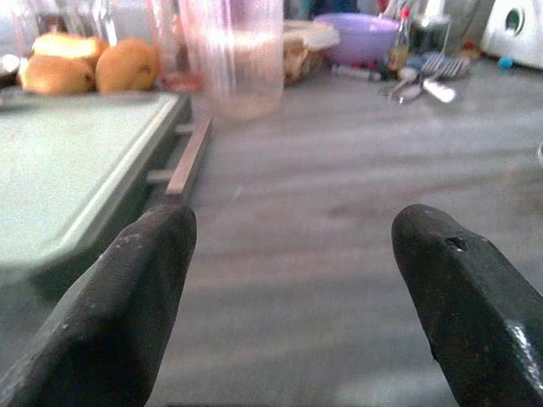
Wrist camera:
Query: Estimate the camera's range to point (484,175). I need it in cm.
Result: 25.1 centimeters.
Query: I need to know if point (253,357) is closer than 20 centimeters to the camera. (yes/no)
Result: Yes.
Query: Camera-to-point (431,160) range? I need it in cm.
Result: 27.3 centimeters.
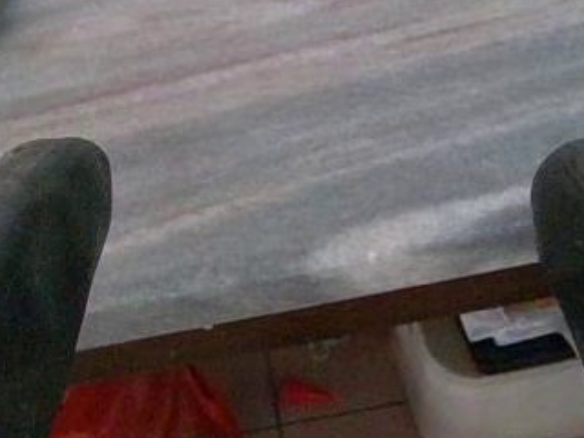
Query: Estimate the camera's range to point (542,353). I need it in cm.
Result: 69.4 centimeters.
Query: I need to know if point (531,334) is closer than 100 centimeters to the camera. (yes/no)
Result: Yes.
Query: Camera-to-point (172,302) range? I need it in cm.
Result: 16.2 centimeters.
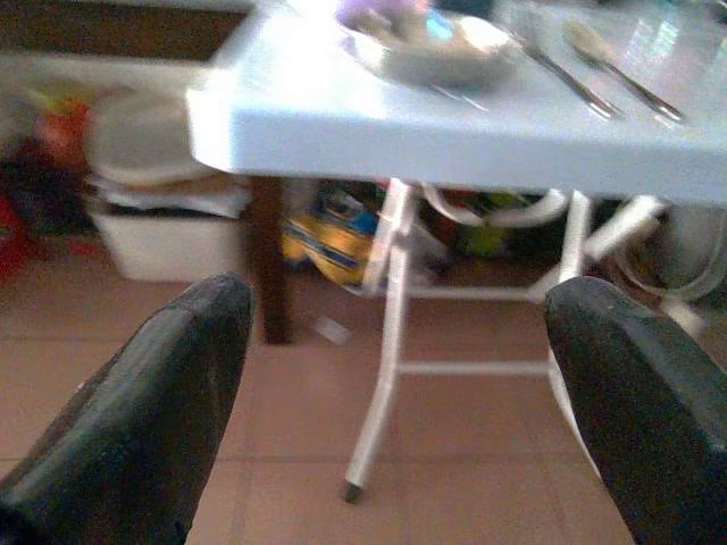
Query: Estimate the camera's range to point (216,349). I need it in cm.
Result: 8.0 centimeters.
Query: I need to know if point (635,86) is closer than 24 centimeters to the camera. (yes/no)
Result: No.
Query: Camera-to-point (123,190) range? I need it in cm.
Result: 105.6 centimeters.
